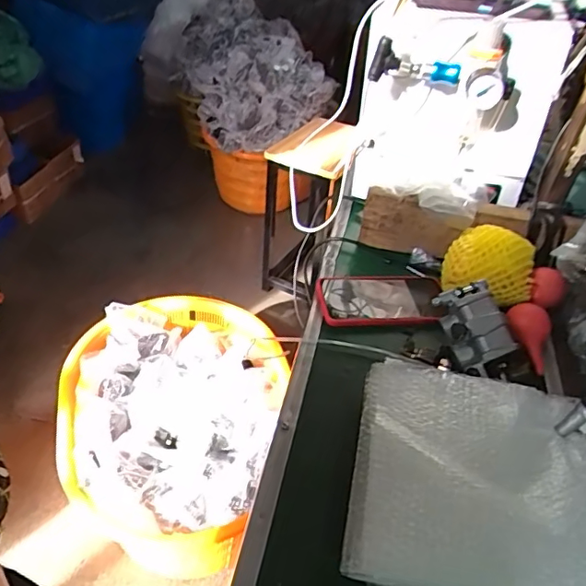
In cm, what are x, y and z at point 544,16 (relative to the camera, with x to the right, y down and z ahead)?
(32.2, -35.5, 68.5)

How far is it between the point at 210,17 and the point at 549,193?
203.0cm

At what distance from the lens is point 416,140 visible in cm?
74.3

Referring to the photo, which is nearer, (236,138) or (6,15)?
(236,138)

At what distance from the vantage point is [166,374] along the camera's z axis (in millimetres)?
1191

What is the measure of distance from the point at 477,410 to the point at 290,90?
1710 mm

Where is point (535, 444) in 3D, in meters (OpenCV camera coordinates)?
(0.209, 0.131, 0.461)

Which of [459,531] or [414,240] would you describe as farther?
[414,240]

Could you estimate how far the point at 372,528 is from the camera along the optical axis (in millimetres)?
405

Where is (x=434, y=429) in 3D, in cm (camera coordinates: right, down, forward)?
(12.4, 12.0, 47.0)

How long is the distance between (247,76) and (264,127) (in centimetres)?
19.4

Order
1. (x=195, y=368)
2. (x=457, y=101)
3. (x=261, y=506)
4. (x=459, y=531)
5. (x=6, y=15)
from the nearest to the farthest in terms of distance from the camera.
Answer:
(x=459, y=531), (x=261, y=506), (x=457, y=101), (x=195, y=368), (x=6, y=15)

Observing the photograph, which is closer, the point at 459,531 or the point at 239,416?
the point at 459,531

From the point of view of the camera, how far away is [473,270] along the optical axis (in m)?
0.634

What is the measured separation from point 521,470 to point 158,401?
0.850 meters

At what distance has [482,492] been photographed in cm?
40.7

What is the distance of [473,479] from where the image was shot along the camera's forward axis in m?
0.417

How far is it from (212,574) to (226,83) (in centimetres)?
161.5

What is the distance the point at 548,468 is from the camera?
0.441 meters

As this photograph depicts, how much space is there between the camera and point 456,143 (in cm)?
70.3

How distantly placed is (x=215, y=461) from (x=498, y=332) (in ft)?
2.103

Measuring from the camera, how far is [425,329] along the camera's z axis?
619 millimetres

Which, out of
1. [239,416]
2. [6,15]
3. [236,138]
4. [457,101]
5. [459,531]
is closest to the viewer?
[459,531]
